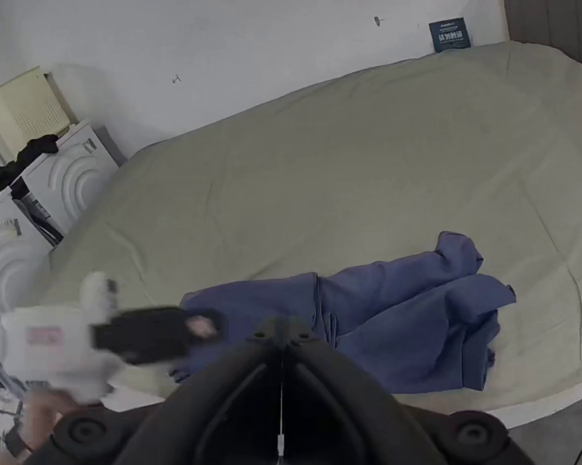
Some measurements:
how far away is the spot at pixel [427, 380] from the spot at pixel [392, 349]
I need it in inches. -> 1.8in
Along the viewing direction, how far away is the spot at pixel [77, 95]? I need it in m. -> 1.217m
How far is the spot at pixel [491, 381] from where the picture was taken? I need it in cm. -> 21.3cm
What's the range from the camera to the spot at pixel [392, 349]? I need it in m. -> 0.238m
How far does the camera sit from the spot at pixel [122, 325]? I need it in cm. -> 21.0cm
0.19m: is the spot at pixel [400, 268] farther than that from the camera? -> Yep
